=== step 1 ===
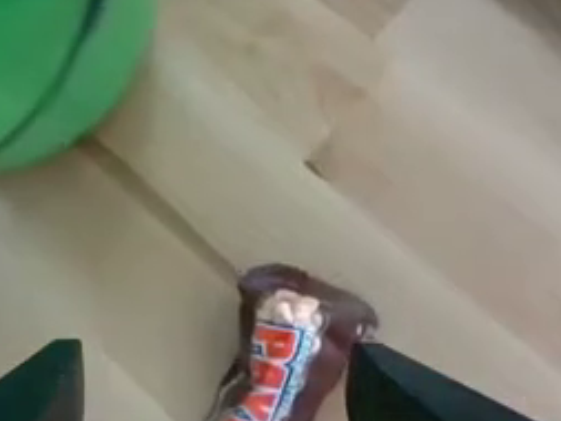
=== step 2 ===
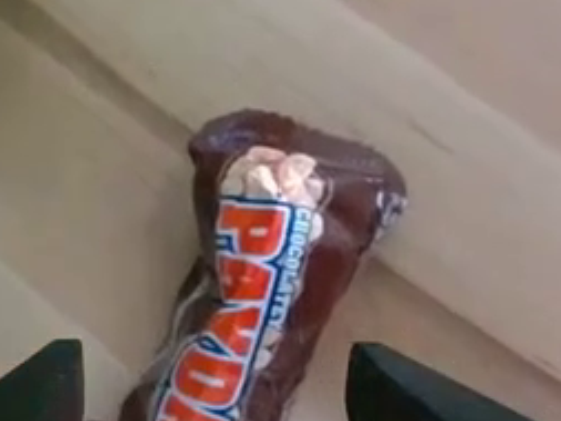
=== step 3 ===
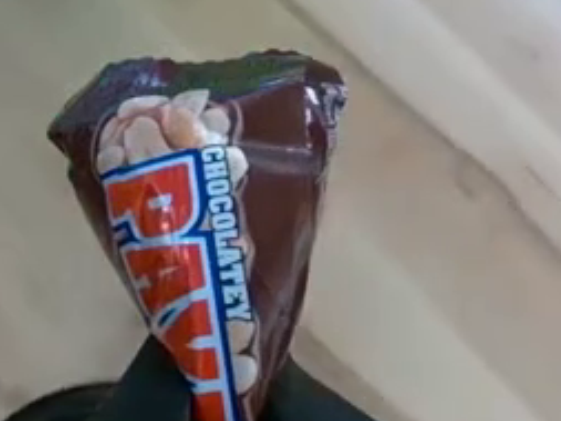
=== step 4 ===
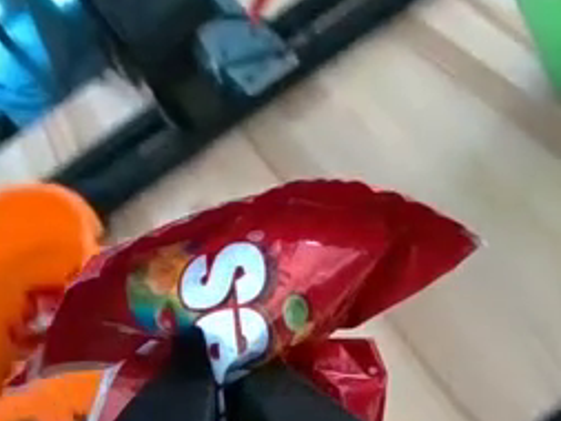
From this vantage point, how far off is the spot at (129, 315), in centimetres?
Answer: 11.1 centimetres
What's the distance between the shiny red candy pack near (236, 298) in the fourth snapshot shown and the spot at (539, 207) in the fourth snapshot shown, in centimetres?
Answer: 39.1 centimetres
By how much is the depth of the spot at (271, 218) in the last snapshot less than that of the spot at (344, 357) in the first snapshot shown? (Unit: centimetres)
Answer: 9.0 centimetres
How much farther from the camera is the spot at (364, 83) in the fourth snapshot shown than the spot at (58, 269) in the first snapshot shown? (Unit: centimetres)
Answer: 34.7 centimetres
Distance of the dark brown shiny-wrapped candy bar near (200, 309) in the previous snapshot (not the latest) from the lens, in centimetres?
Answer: 8.6 centimetres
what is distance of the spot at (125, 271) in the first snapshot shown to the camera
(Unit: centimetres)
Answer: 23.4 centimetres
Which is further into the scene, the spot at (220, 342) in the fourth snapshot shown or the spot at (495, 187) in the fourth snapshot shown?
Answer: The spot at (495, 187) in the fourth snapshot shown
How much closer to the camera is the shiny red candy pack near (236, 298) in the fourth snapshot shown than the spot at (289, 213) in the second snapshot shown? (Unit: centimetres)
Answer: 2.4 centimetres
